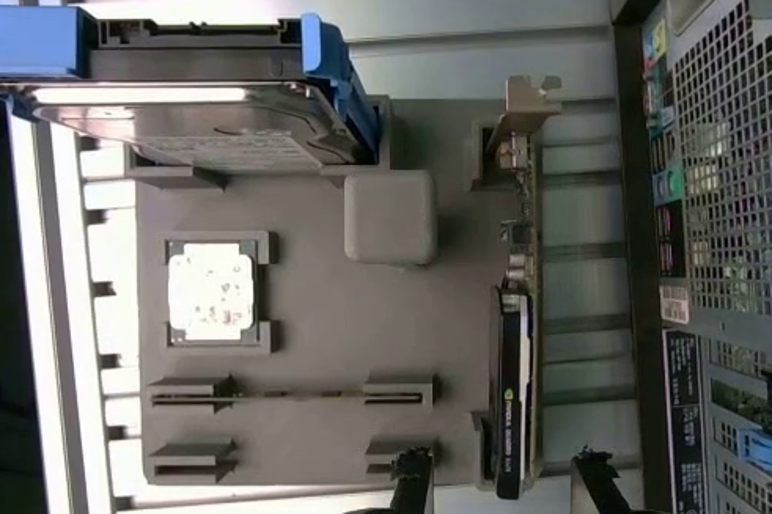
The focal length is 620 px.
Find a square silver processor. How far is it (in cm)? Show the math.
Pixel: (209, 275)
Edge pixels: (211, 242), (211, 341)
Size in pixels = 341 - 242 = 99 px
Real size ≈ 5.1 cm
Distance = focal length × real size / size in pixels = 620 × 5.1 / 99 = 31.9 cm
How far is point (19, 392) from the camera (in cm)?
117.0
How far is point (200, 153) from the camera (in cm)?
26.6
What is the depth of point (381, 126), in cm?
29.3
